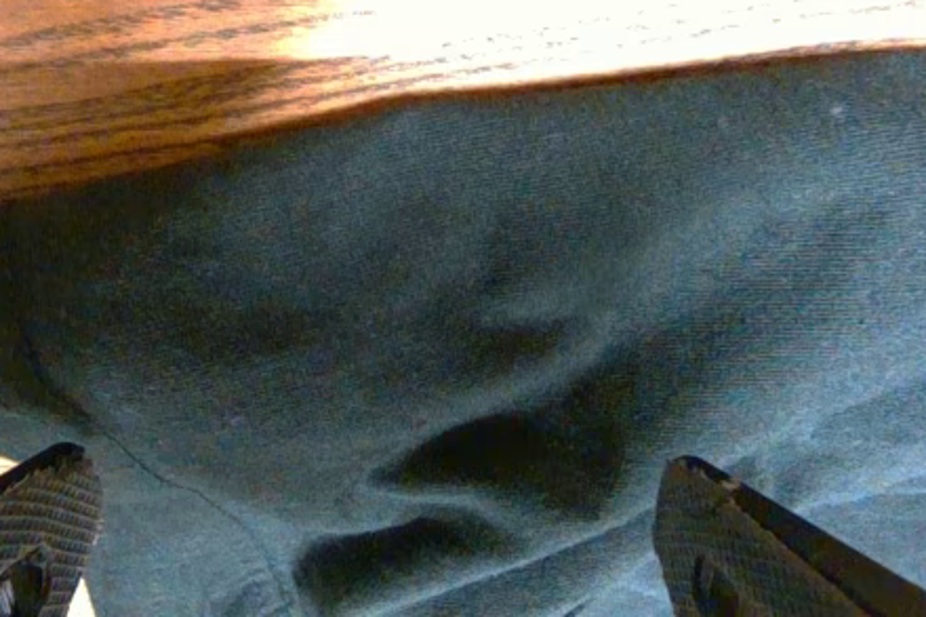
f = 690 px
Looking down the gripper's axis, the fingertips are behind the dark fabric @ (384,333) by 1 in.
